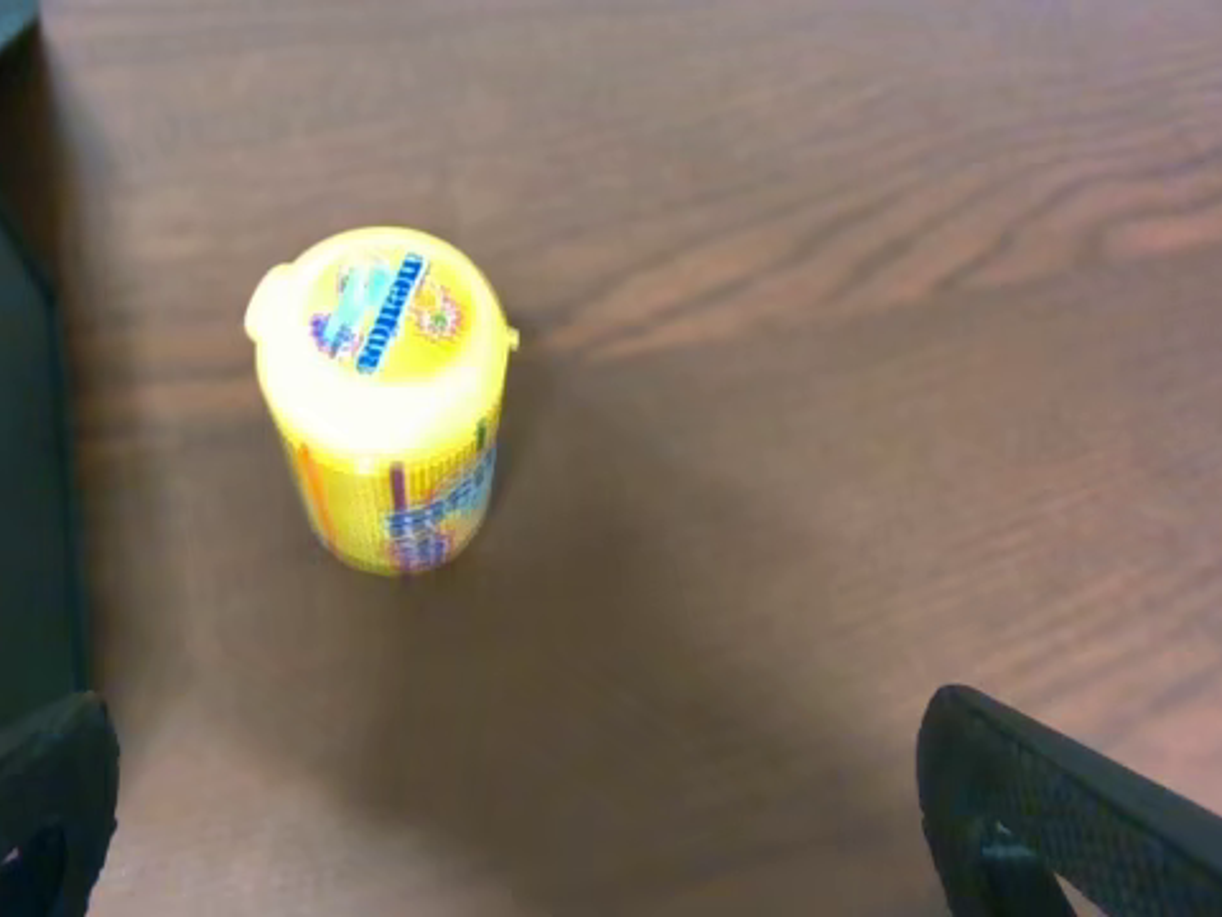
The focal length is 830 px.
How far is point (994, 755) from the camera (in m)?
0.08
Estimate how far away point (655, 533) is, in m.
0.26
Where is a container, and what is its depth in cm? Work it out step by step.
Location: (385, 340)
Endpoints: (284, 437), (507, 358)
Size in the image = √((507 − 284)² + (437 − 358)²) = 237 px
Physical size ≈ 5.3 cm
Depth = focal length × physical size ÷ size in the image = 830 × 5.3 ÷ 237 = 18.6 cm
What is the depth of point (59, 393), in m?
0.27
